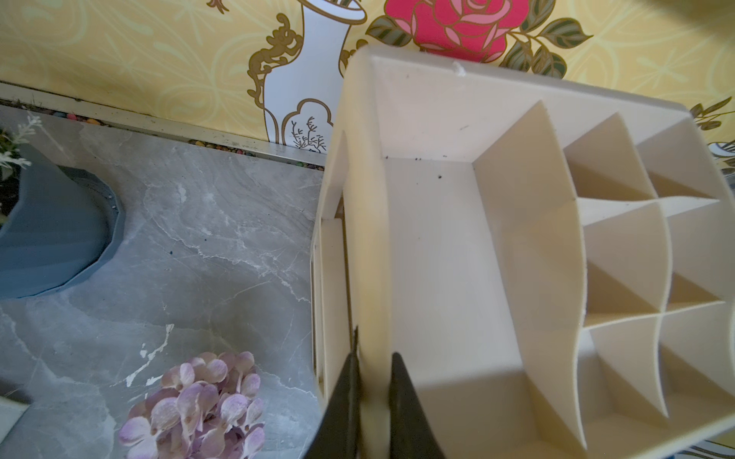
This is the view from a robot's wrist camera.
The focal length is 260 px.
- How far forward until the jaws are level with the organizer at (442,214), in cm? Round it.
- Looks like 12 cm.
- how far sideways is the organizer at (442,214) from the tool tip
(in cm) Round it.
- Close to 6 cm to the right.
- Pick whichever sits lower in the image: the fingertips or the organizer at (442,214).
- In the image, the fingertips appear lower than the organizer at (442,214).
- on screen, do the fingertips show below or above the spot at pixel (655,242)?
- In the frame, the fingertips are below the spot at pixel (655,242).
